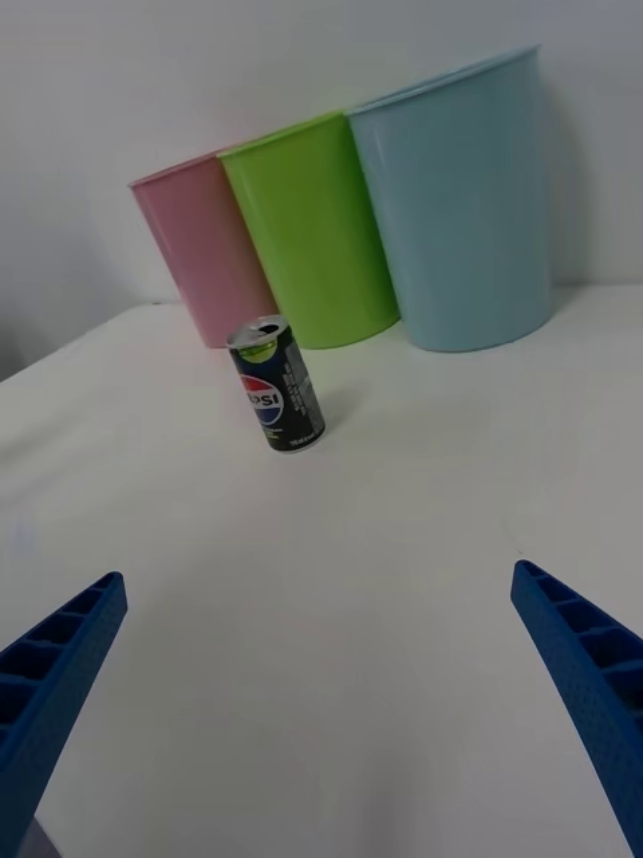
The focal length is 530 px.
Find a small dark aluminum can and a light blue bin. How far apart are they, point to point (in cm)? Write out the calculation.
Small dark aluminum can: pixel (276, 384), depth ≈ 40.9 cm
Light blue bin: pixel (461, 199), depth ≈ 42.4 cm
Offset in the image plane ≈ 21.2 cm
Depth offset = 42.4 - 40.9 = 1.5 cm
Distance = √(offset in the image plane² + depth offset²) = √(21.2² + 1.5²) = 21.3 cm
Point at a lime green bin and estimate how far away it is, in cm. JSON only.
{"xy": [307, 228], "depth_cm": 52.6}
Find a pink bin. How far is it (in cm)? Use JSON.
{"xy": [204, 248], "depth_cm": 63.1}
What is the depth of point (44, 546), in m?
0.442
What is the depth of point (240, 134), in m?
0.683
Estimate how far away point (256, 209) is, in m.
0.533
